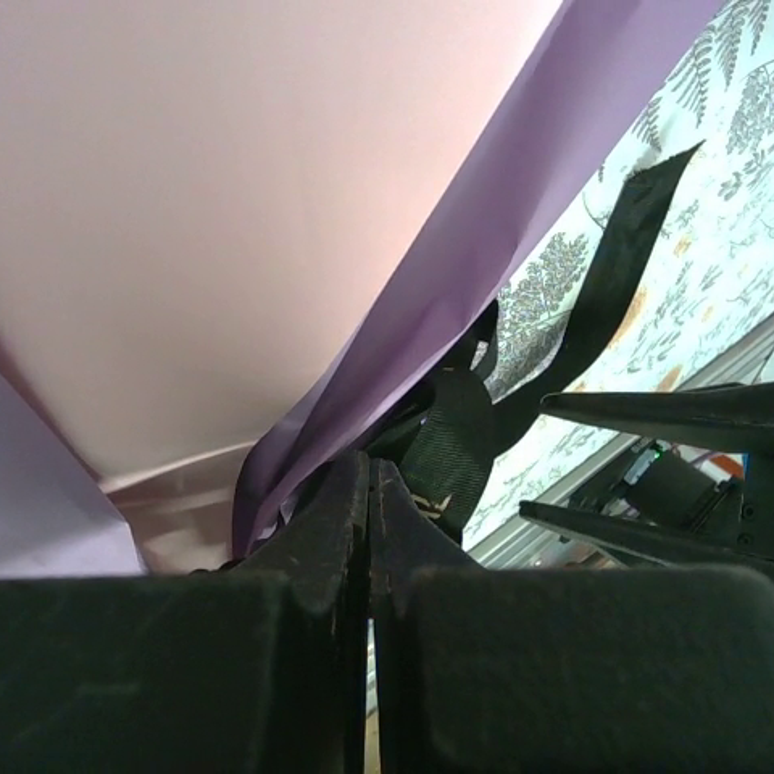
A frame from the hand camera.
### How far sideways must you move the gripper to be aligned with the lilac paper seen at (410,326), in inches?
Right by 0.4 inches

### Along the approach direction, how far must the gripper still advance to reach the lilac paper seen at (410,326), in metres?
0.046 metres

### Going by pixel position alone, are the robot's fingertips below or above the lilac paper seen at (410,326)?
Below

